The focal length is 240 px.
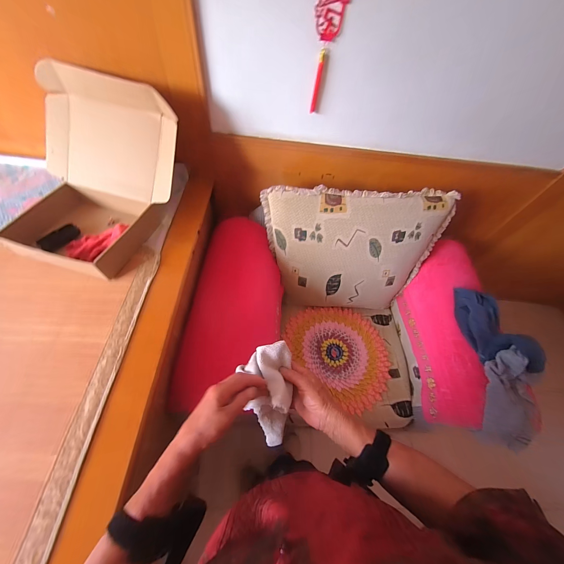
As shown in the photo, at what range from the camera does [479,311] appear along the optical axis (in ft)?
2.634

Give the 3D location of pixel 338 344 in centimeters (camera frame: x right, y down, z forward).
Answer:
(23.1, 25.4, 98.4)

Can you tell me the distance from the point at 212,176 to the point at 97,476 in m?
0.905

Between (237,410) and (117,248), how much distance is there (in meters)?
0.570

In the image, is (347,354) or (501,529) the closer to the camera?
(501,529)

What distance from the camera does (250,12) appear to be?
0.577m

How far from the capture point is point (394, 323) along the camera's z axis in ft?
3.443

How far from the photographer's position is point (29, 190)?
840 millimetres

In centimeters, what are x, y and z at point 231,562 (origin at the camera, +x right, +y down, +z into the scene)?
(-4.7, 26.0, 22.5)

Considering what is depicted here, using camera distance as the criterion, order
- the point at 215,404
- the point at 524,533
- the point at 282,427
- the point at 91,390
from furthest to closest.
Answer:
the point at 91,390
the point at 282,427
the point at 215,404
the point at 524,533

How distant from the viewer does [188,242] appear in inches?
30.09

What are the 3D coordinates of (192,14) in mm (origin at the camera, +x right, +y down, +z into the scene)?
(-212, -628, 570)

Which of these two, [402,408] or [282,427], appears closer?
[282,427]

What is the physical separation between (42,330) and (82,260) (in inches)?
8.12

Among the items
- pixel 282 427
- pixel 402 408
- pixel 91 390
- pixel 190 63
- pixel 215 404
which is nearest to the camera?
pixel 215 404

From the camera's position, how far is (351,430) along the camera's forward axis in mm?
360

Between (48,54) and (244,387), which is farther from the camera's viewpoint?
(48,54)

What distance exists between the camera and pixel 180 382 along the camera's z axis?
68.5cm

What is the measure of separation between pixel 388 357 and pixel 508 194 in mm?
776

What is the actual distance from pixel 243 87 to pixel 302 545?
0.938 metres

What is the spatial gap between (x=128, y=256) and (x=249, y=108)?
0.574 m

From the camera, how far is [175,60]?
0.634m

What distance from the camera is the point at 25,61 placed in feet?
2.148
